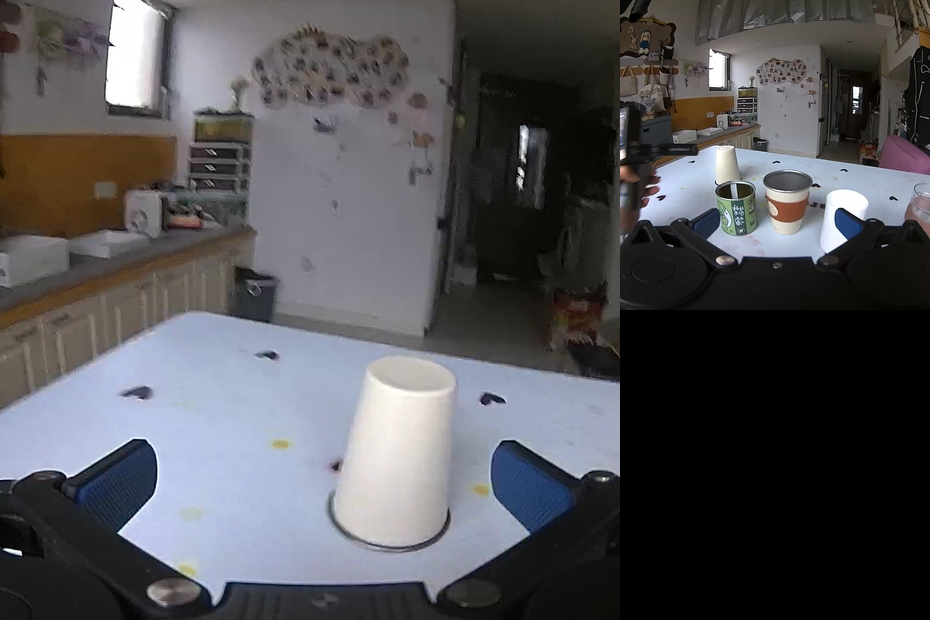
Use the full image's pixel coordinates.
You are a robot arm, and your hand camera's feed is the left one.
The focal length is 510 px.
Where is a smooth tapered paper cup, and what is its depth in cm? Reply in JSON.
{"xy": [399, 462], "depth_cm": 27.8}
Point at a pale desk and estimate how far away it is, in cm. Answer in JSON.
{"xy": [217, 428], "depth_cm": 41.1}
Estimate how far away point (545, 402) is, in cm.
48.8
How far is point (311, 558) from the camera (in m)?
0.278
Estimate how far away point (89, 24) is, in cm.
194.5
